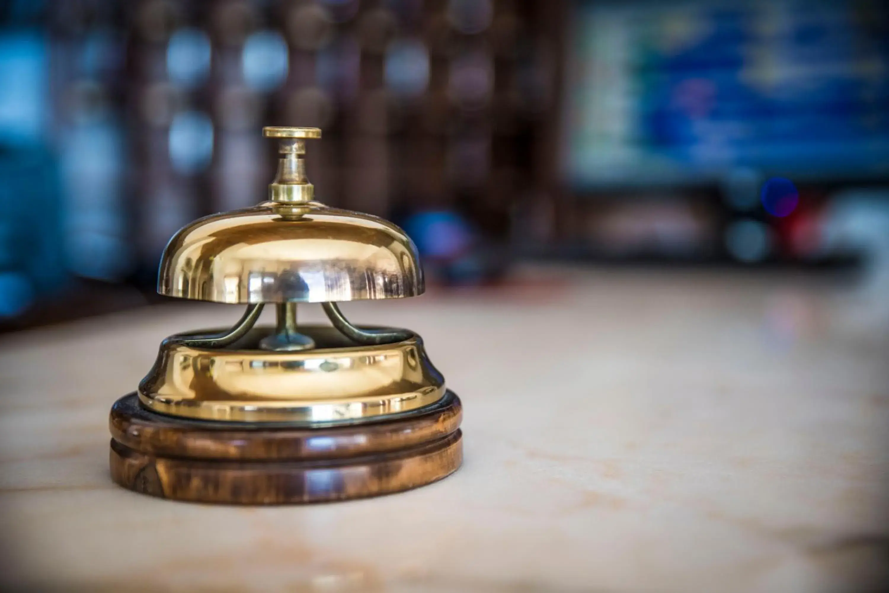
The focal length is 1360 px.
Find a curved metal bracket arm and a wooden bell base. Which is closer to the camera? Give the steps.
Curved metal bracket arm: at (224, 335), depth ≈ 38.9 cm
Wooden bell base: at (280, 455), depth ≈ 34.6 cm
Depths: 34.6 < 38.9
Closer: wooden bell base
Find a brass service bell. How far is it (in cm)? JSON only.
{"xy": [288, 367], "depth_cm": 35.7}
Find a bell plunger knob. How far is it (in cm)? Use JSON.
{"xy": [292, 164], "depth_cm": 39.2}
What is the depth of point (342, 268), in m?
0.36
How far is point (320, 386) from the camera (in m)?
0.36
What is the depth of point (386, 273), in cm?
37.2
